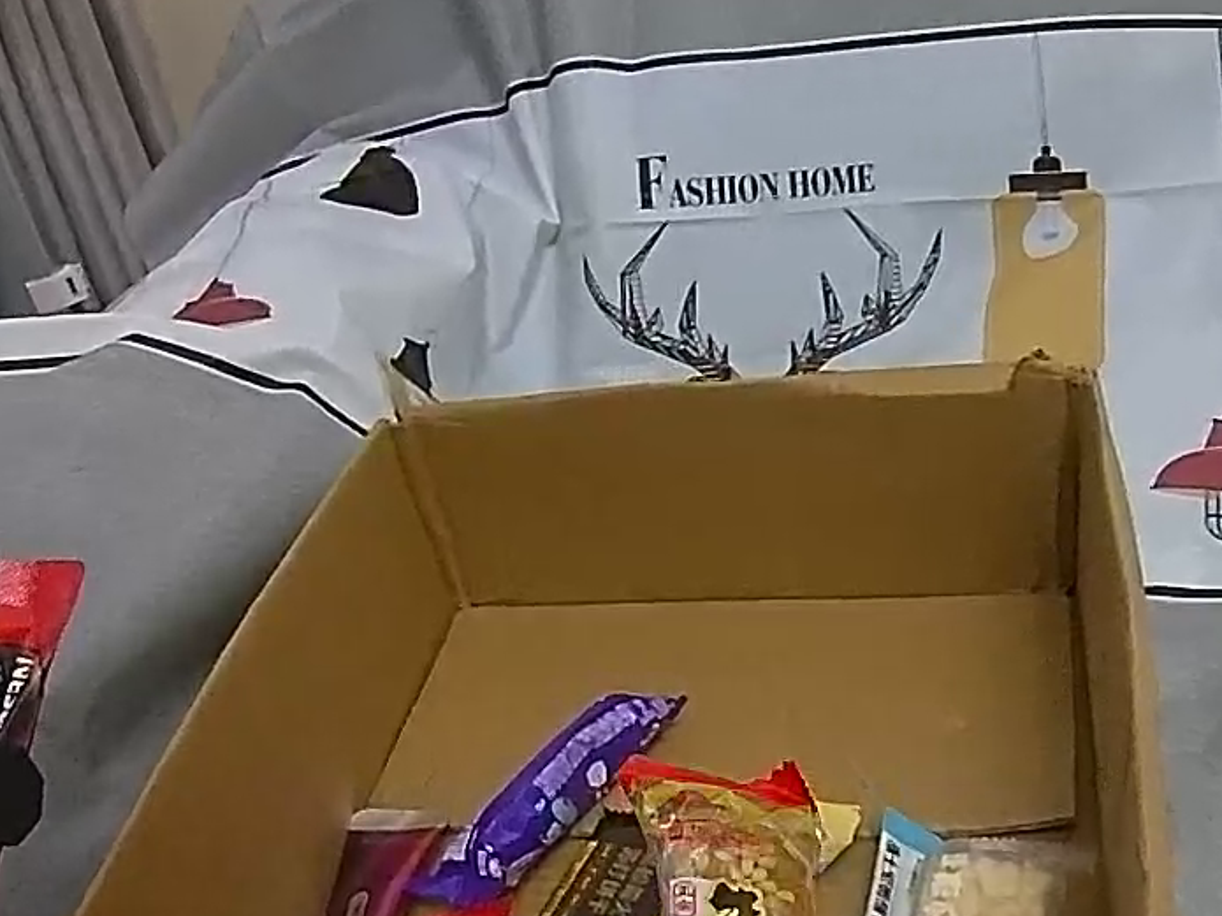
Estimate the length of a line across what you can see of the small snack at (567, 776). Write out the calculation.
Actual size ≈ 10.5 cm
Opposite edges: (443, 902), (650, 694)
Apparent size = √((650 − 443)² + (902 − 694)²) = 293 px
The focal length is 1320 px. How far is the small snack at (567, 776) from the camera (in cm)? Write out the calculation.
Distance = focal length × actual size ÷ apparent size = 1320 × 10.5 ÷ 293 = 47.3 cm
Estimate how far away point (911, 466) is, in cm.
49.4
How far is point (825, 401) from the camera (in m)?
0.484
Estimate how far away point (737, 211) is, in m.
0.663
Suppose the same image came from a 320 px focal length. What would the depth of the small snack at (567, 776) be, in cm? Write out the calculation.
Distance = focal length × actual size ÷ apparent size = 320 × 10.5 ÷ 293 = 11.5 cm
